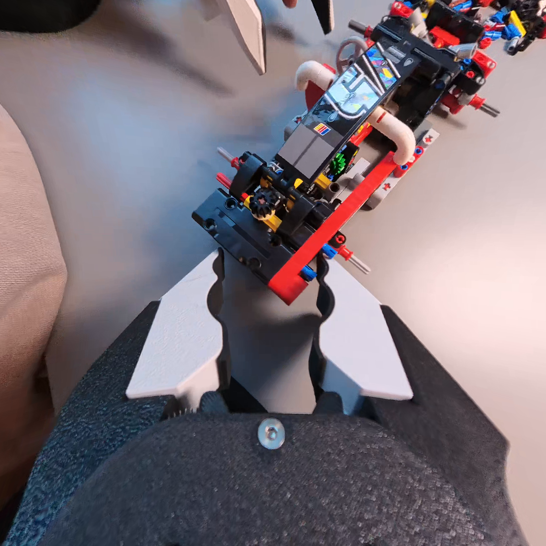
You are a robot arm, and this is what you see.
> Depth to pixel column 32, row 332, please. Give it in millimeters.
Roughly 148 millimeters.
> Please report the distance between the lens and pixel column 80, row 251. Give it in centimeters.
Its depth is about 16.9 centimeters.
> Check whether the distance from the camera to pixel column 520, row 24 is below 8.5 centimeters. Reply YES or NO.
NO
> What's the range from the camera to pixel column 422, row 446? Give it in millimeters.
51 millimeters from the camera.
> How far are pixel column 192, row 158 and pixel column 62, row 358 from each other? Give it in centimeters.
My estimate is 17.1 centimeters.
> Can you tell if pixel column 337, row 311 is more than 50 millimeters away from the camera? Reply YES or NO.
YES
